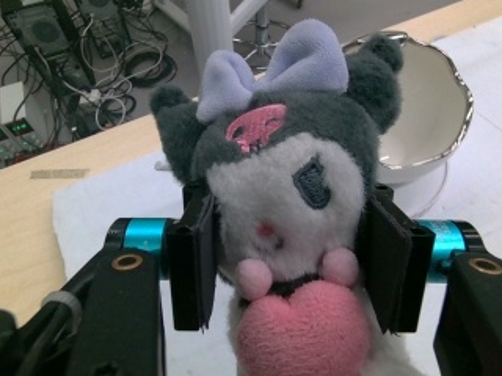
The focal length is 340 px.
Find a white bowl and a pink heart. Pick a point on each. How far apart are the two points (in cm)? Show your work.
White bowl: pixel (422, 138), depth ≈ 32.1 cm
Pink heart: pixel (303, 336), depth ≈ 7.2 cm
Difference in the image plane ≈ 17.0 cm
Depth difference = 32.1 - 7.2 = 24.9 cm
Total distance = √(difference in the image plane² + depth difference²) = √(17.0² + 24.9²) = 30.1 cm
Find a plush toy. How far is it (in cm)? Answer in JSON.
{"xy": [275, 137], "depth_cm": 8.2}
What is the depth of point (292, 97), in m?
0.086
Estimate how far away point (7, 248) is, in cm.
33.7
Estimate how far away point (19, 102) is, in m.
1.161
